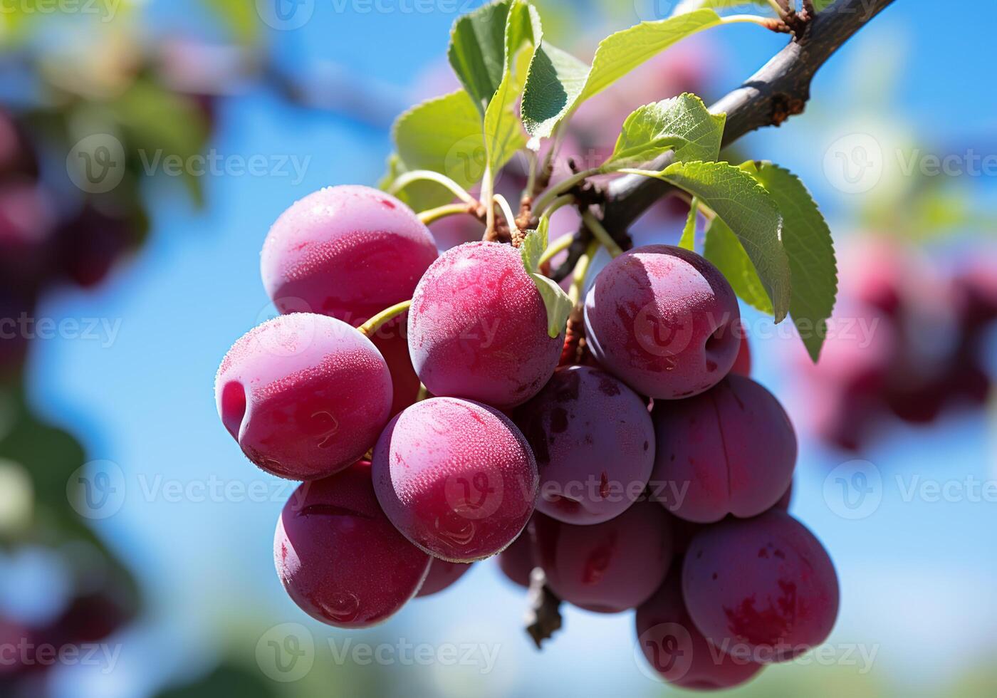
[request] Please verify whether the lens is less than 40 centimetres from the spot at [443, 436].
[reply] yes
[request] I'd like the distance from the camera to the plum stem at [431, 177]. Use cm. Digits only.
[reply] 34.7
[request] Which one's nearer, the small twig or the cluster of plums at [520, 441]?
[reply] cluster of plums
[request] how far behind the dark red plum at [304, 395], depth-wise, is the spot at [701, 558] (cm)? Digits only.
[reply] 5.1
[request] Can you tell how far the green leaf at [605, 69] is from the camera (cm)? Digits only.
[reply] 30.5
